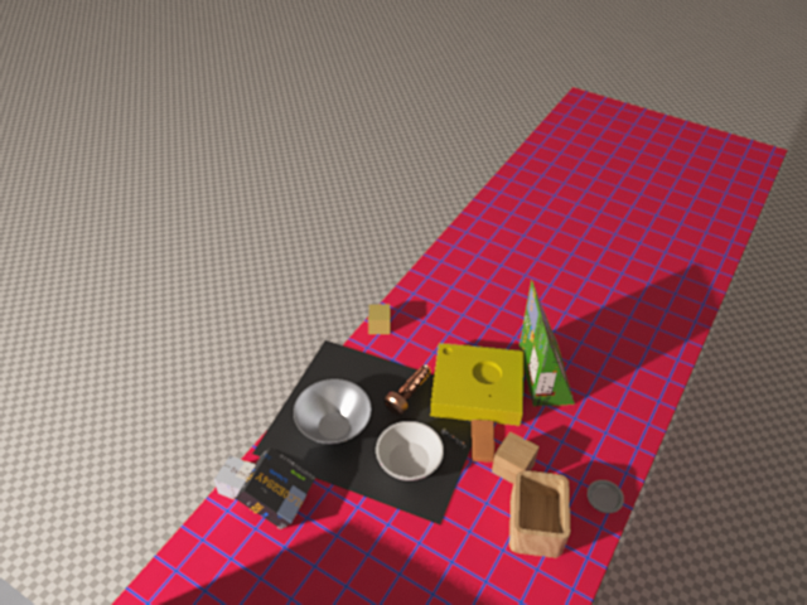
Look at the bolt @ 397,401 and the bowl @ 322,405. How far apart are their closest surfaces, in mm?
32
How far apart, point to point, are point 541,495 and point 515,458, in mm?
69
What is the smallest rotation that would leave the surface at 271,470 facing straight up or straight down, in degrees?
31
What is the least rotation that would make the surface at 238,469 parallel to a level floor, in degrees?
0
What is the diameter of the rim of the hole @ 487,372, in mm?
49
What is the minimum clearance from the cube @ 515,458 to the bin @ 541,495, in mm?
7
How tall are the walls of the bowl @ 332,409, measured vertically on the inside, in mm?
42
